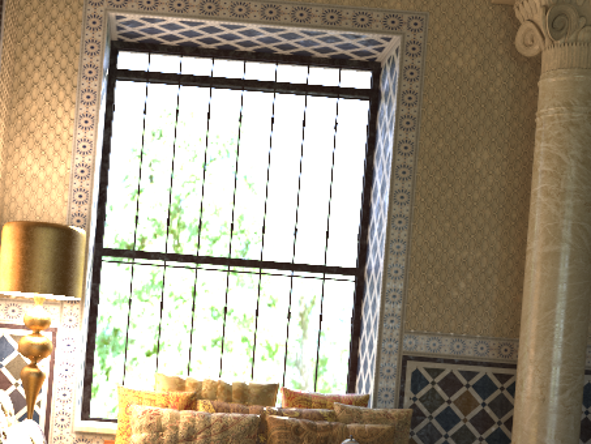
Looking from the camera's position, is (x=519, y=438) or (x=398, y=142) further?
(x=398, y=142)

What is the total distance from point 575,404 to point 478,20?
378 centimetres

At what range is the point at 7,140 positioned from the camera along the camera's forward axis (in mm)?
10856

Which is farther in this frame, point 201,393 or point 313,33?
point 313,33

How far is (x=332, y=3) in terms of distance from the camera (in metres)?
11.5

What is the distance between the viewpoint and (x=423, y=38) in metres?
11.5

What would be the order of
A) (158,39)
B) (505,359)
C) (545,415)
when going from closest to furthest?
(545,415), (505,359), (158,39)

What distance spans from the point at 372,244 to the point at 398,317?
3.29 ft

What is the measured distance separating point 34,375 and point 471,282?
14.0 ft

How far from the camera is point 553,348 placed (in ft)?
34.1

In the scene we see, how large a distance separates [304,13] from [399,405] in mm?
3837

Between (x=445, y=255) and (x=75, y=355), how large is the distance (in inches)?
144

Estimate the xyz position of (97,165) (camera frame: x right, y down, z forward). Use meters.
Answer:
(-1.93, -0.56, 11.23)

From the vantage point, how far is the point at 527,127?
11.5 metres

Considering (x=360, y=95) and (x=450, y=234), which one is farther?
(x=360, y=95)

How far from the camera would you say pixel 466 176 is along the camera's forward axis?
11.4m

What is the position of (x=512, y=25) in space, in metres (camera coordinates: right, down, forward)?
(2.03, -1.84, 11.64)

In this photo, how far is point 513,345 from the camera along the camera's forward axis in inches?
444

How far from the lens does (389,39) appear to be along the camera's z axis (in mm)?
11635

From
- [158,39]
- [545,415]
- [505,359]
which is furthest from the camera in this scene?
[158,39]

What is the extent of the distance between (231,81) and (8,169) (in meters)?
2.62

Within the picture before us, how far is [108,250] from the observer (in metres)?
11.9

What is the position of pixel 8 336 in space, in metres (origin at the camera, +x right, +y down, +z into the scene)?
(-2.71, 1.06, 10.68)
